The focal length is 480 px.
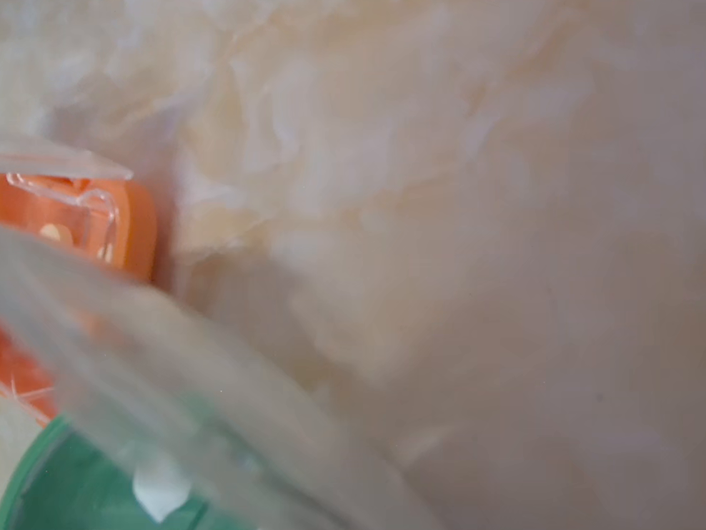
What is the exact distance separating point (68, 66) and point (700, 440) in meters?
0.194

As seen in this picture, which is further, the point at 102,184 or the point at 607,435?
the point at 102,184

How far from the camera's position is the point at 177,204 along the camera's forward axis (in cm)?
13.4

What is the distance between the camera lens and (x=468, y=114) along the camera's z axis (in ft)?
0.317

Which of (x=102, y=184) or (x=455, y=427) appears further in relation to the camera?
(x=102, y=184)

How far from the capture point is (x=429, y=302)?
0.325 feet

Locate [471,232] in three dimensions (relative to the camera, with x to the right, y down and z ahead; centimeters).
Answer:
(2.3, -0.6, 9.5)

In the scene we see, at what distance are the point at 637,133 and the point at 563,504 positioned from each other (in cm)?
6.2

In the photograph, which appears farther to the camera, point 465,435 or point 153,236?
point 153,236

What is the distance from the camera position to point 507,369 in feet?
0.299

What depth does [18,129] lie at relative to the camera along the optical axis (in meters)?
0.175

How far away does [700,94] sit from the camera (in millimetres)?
79

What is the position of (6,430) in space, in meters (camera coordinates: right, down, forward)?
(-0.128, 0.057, 0.174)

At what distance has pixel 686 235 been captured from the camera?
0.079 meters

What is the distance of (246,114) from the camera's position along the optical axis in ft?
0.404

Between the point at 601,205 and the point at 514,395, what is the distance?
0.117 feet

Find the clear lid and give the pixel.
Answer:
(211, 430)
